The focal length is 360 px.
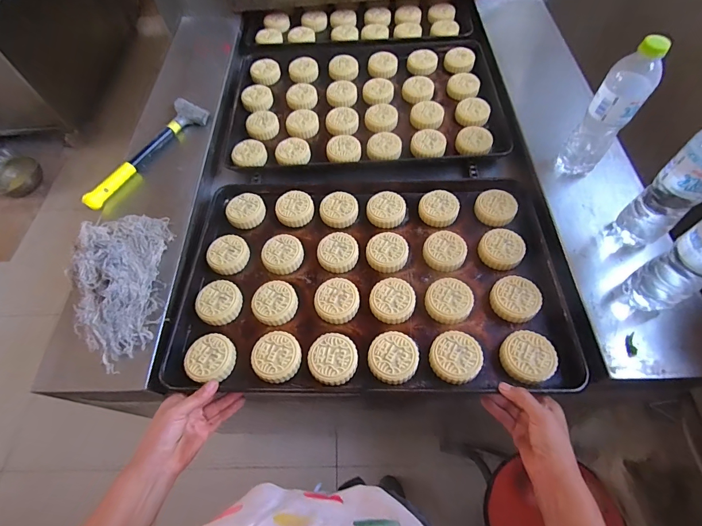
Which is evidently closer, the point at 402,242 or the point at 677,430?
the point at 402,242

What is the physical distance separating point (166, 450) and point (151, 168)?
0.565 m

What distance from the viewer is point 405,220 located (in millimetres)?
680

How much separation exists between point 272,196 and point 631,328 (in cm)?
64.2

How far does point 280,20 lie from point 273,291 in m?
0.855

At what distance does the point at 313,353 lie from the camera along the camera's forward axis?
0.526 meters

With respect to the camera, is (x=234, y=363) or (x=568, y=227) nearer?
(x=234, y=363)

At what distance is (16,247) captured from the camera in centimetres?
203.7

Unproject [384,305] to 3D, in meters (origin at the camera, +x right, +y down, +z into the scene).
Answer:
(0.052, 0.066, 0.563)

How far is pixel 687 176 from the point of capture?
0.454m

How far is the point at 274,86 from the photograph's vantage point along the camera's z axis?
89.8 cm

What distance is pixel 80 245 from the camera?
0.546 meters

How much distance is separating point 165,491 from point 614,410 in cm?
96.1

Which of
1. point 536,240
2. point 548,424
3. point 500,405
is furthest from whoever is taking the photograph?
point 536,240

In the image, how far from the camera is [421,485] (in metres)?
1.237

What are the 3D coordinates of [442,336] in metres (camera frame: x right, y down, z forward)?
(0.135, 0.109, 0.529)

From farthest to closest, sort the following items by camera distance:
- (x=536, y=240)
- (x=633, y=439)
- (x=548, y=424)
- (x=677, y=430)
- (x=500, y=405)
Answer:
(x=633, y=439) → (x=677, y=430) → (x=536, y=240) → (x=500, y=405) → (x=548, y=424)

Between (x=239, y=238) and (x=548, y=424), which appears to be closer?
(x=548, y=424)

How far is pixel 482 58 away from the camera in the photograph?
89.1cm

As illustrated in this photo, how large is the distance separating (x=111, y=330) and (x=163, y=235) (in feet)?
0.615

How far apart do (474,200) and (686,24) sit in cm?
106.8

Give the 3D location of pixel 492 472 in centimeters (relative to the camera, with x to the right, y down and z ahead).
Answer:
(34.2, 50.7, 86.7)

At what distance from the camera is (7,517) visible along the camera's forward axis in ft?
4.229
